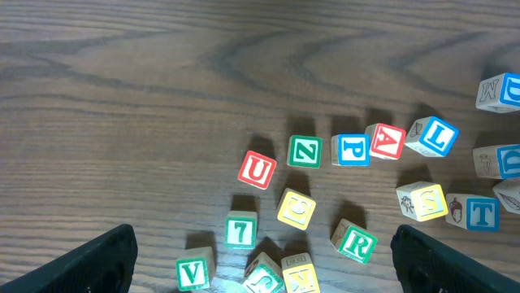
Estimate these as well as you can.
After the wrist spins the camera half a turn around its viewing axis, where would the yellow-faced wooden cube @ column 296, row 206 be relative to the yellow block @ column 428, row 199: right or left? right
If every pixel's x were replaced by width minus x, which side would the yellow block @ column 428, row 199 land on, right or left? left
